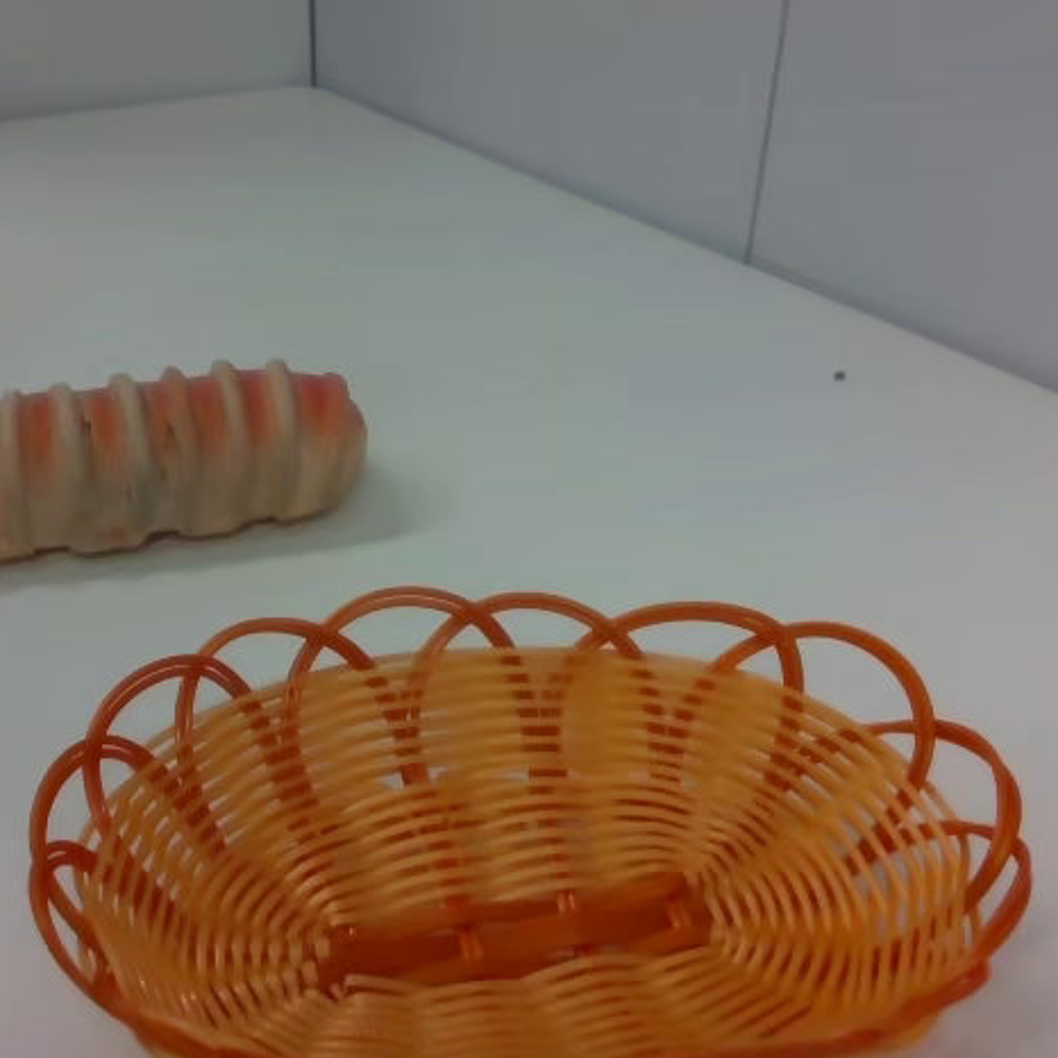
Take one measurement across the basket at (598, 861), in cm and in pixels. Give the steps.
Actual size ≈ 20.6 cm
Edges: (32, 838), (1018, 838)
Size in the image = 1018 - 32 = 986 px
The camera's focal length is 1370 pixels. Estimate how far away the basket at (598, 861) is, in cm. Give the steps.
Depth = focal length * actual size / size in the image = 1370 * 20.6 / 986 = 28.6 cm
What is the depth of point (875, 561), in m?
0.398
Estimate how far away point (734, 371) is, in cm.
51.9
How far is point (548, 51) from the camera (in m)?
0.707
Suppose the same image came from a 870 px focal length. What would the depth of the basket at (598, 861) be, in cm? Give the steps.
Depth = focal length * actual size / size in the image = 870 * 20.6 / 986 = 18.2 cm
